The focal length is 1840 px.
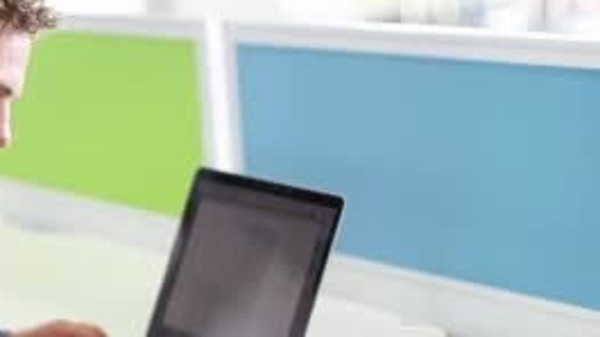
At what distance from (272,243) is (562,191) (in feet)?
1.14

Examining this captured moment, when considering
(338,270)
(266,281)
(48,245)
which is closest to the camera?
(266,281)

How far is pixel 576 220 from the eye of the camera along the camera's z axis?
7.15 feet

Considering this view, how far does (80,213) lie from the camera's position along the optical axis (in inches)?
123

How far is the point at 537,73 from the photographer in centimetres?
219

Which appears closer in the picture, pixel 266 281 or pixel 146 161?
pixel 266 281

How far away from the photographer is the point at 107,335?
2.24 m

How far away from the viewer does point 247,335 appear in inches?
85.0

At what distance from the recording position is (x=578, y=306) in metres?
2.19

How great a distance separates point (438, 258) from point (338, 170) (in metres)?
0.23

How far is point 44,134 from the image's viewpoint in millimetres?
3202

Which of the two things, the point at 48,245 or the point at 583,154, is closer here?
the point at 583,154

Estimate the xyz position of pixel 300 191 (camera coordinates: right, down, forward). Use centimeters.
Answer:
(0, 3, 214)

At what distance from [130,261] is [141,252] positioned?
71 mm

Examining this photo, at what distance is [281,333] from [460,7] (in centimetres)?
959

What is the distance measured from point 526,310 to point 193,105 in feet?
2.41

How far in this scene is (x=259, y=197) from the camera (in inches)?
87.3

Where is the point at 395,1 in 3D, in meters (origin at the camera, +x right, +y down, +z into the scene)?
(0.59, -1.04, 11.49)

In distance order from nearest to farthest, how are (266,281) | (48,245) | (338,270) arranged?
(266,281)
(338,270)
(48,245)

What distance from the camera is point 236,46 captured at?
2.68m

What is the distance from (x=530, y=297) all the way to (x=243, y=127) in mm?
614

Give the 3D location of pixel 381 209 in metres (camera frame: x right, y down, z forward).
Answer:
(0.11, 0.05, 2.46)
